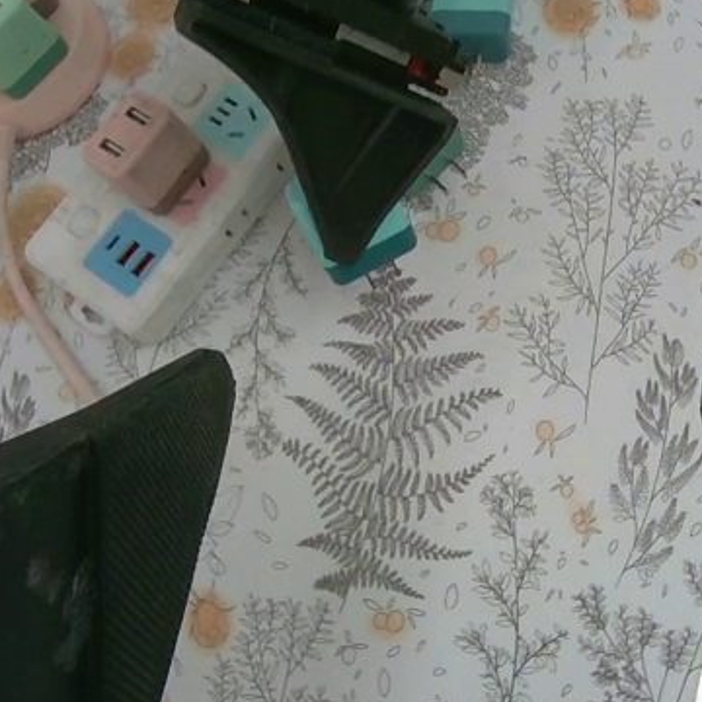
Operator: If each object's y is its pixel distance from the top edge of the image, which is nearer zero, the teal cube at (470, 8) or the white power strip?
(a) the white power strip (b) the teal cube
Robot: (b) the teal cube
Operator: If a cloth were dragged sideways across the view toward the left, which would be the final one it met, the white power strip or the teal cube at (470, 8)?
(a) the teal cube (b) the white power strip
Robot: (b) the white power strip
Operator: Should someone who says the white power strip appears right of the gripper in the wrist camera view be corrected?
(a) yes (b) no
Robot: (a) yes
